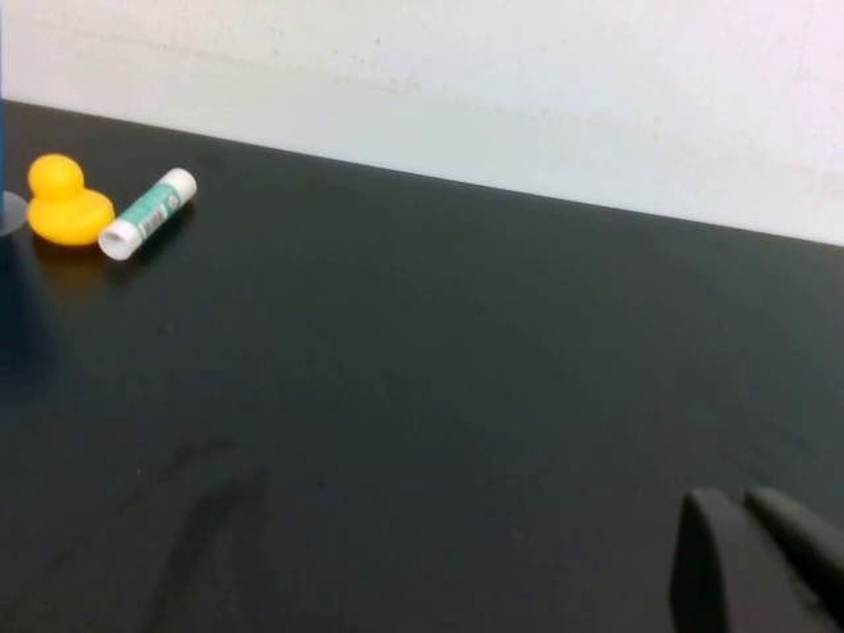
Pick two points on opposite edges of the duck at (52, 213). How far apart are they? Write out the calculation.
Actual size ≈ 4.6 cm
Opposite edges: (35, 231), (83, 183)
Apparent size = √((83 − 35)² + (231 − 183)²) = 68 px
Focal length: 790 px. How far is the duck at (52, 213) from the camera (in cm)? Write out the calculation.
Distance = focal length × actual size / apparent size = 790 × 4.6 / 68 = 53.4 cm
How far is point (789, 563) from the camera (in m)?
0.090
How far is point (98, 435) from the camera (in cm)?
42.3
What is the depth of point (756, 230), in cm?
77.1
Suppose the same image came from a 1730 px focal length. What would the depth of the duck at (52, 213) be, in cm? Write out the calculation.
Distance = focal length × actual size / apparent size = 1730 × 4.6 / 68 = 117.0 cm
